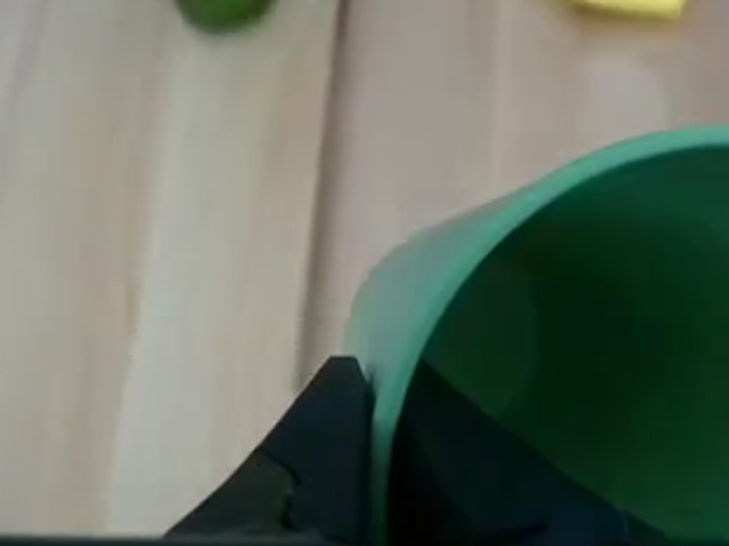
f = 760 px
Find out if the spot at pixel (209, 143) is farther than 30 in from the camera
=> no
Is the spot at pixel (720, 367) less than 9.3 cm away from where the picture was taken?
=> no
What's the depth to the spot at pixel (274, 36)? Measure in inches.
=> 17.1 in
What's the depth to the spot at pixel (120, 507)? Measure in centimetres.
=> 35.9 cm
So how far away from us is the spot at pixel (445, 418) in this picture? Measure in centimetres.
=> 8.2 cm
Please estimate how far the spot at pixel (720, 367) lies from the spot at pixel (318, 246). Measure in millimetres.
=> 302 mm
